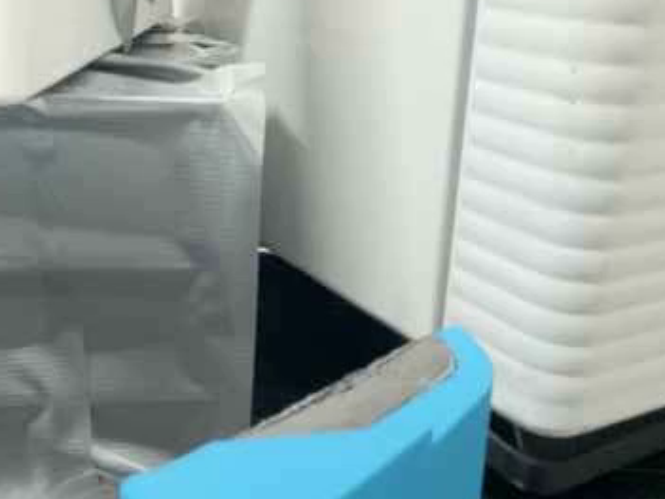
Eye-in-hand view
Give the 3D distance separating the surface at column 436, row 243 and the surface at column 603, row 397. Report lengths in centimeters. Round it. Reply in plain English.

Straight-line distance, the surface at column 436, row 243 to the surface at column 603, row 397: 5 cm.

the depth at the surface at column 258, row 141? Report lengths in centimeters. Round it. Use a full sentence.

The distance between the camera and the surface at column 258, row 141 comes out to 19 cm.

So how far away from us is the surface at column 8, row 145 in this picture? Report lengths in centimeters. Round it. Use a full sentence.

The depth of the surface at column 8, row 145 is 18 cm.

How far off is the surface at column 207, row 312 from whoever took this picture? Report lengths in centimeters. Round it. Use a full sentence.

In this image, the depth of the surface at column 207, row 312 is roughly 20 cm.

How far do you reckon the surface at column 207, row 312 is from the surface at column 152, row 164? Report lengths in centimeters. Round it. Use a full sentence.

A string stretched from the surface at column 207, row 312 to the surface at column 152, row 164 would measure 4 cm.

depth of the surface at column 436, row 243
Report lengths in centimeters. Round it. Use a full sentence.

Looking through the camera, the surface at column 436, row 243 is about 20 cm away.

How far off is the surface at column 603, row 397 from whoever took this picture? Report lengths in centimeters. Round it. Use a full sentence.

From where the picture was taken, the surface at column 603, row 397 is about 19 cm away.

